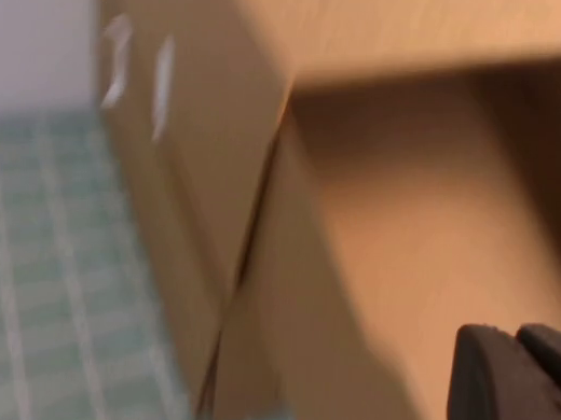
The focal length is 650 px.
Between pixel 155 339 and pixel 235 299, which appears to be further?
pixel 155 339

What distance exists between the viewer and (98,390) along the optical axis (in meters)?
0.467

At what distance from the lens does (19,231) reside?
1.806 feet

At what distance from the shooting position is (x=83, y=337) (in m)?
0.494

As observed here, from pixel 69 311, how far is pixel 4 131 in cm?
22.0

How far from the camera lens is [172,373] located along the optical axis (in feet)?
1.598

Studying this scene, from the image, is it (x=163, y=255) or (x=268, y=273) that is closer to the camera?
(x=268, y=273)

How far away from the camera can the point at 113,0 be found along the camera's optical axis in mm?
491

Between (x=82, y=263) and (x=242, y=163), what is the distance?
299 millimetres

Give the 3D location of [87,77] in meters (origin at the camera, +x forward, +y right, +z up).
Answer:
(0.629, -0.185, 0.128)

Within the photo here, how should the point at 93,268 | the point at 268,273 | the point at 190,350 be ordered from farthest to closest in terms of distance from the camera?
the point at 93,268 > the point at 190,350 > the point at 268,273

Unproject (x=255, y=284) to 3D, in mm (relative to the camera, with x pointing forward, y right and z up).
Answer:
(323, -13, -37)

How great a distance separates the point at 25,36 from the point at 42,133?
9.8cm

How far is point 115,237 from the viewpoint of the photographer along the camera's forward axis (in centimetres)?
56.4

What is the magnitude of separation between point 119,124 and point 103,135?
92 mm

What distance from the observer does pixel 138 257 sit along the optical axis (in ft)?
1.817

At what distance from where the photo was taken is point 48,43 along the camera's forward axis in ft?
1.932

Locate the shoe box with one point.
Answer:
(381, 239)
